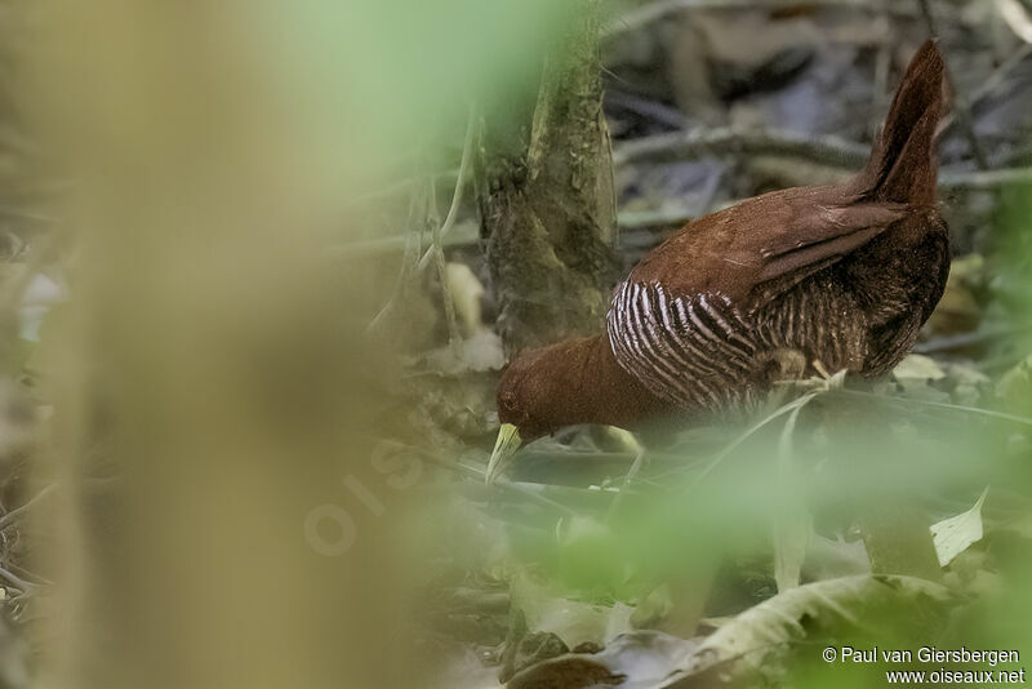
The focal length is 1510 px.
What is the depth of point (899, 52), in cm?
71.6
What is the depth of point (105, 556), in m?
0.496
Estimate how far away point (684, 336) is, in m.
0.759
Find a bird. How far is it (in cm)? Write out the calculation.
Position in the image: (757, 296)
Edges: (490, 458), (935, 183)
Apparent size = sqrt((935 - 490)^2 + (458 - 183)^2) = 523 px
Physical size ≈ 25.5 cm
Distance = focal length * physical size / apparent size = 1510 * 25.5 / 523 = 73.6 cm
